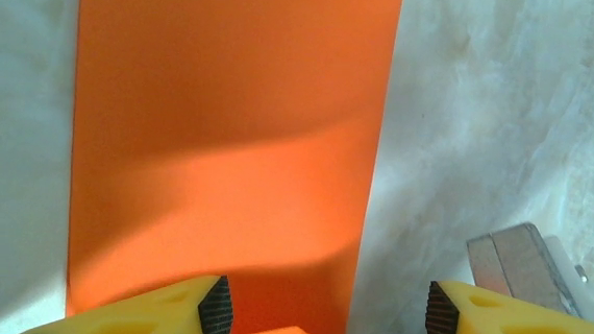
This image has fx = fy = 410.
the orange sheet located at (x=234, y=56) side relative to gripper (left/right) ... left
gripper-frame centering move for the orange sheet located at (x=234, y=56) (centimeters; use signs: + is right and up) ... (-2.7, 4.4)
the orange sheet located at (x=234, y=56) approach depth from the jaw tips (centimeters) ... 4.7
